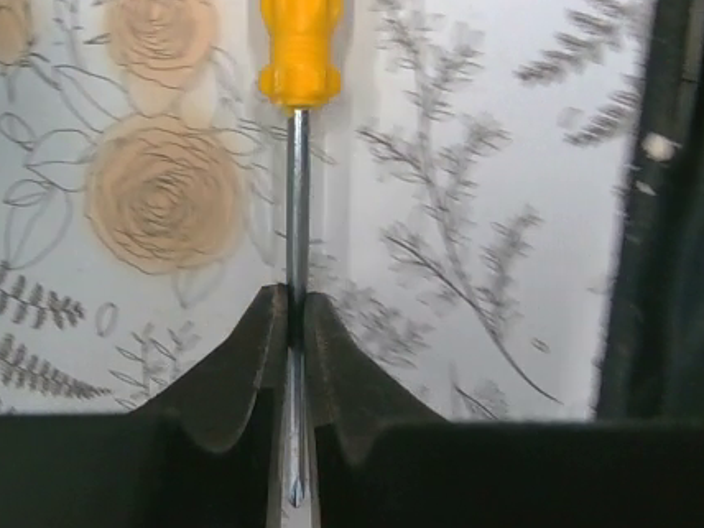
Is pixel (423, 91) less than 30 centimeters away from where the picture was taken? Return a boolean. True
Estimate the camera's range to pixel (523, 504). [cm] 3.2 centimeters
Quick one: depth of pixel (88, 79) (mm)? 149 millimeters
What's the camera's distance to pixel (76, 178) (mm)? 154 millimeters
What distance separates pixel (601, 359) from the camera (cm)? 17.3 centimeters
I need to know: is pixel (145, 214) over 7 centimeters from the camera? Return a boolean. True
